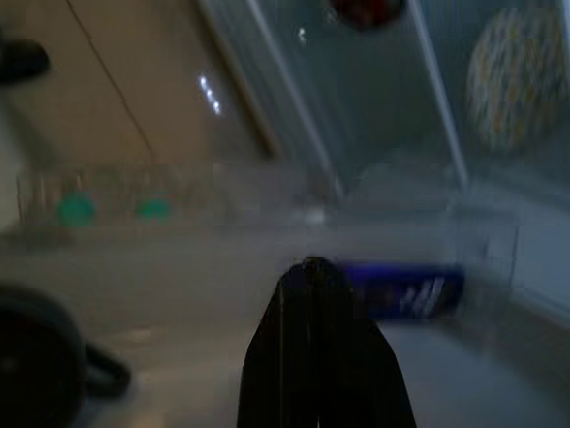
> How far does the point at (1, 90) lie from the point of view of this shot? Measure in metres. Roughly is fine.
Around 0.78 m.
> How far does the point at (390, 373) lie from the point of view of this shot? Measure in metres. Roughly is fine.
Around 0.07 m.
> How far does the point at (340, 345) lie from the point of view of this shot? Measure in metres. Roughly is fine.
Around 0.07 m.
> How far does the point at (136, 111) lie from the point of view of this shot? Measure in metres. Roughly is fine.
Around 0.84 m.
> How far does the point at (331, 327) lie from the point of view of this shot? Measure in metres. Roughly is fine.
Around 0.08 m.
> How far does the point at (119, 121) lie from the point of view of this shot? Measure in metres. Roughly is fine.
Around 0.83 m.
